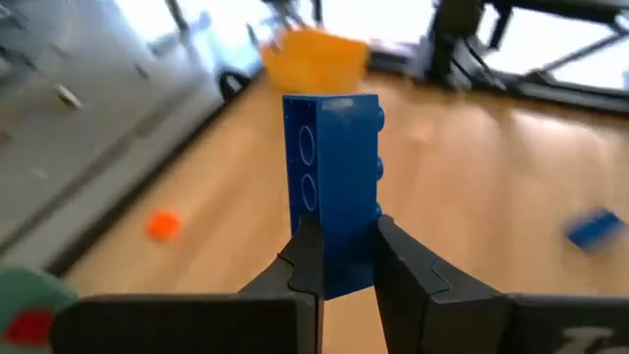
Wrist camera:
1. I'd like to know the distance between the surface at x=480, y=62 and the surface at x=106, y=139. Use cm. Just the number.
212.3
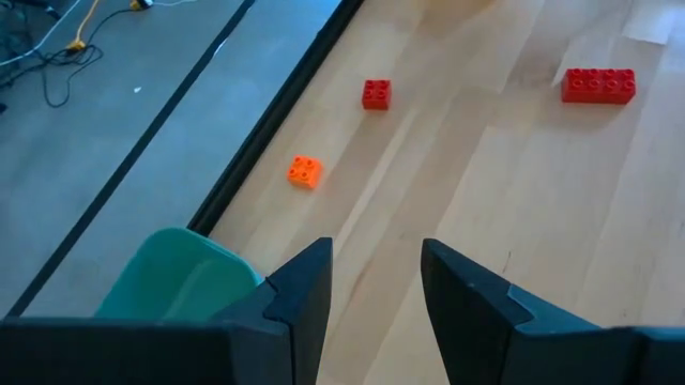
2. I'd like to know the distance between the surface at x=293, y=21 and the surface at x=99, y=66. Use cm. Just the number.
129.1
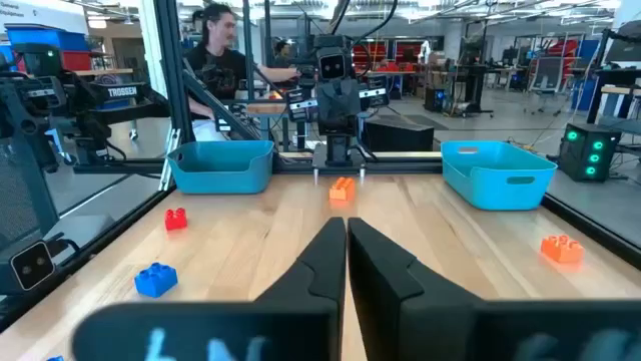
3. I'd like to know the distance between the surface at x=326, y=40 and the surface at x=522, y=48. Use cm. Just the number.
517.5
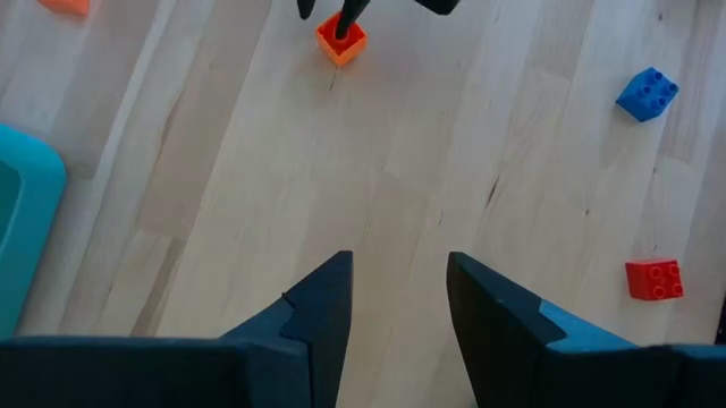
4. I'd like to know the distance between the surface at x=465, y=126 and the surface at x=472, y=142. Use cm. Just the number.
1.6
